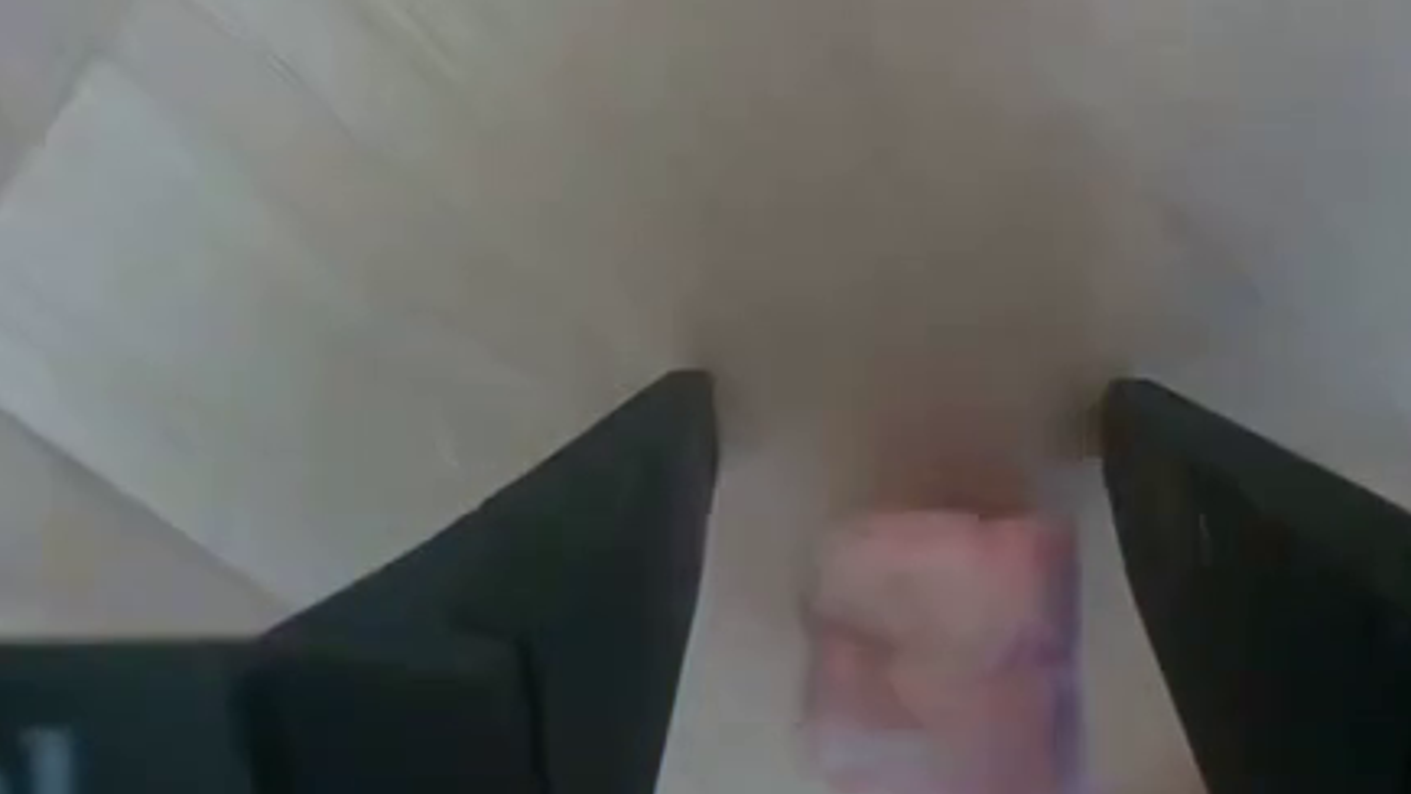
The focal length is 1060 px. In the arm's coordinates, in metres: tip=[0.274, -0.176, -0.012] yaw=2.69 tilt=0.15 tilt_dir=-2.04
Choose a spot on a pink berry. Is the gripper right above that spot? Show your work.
Pink berry: at (944, 655)
Spot straight below the gripper: (923, 447)
Error right in the picture ≈ 0.001 m
Error up in the picture ≈ -0.016 m
Picture right, in the arm's axes = (cos(yaw), sin(yaw)) = (cos(2.69), sin(2.69)) = (-0.900, 0.436)
Picture up, in the arm's axes = (-sin(yaw), cos(yaw)) = (-0.436, -0.900)
Move = error right × picture right + error up × picture up = 0.001 × (-0.900, 0.436) + (-0.016) × (-0.436, -0.900) = (0.006, 0.015) m
Target = tip + move = (0.274, -0.176) + (0.006, 0.015) = (0.280, -0.161) m
Distance to move = √(0.006² + 0.015²) = 0.016 m
Lined up (within 0.02 m)? 0.016 < 0.02, so yes
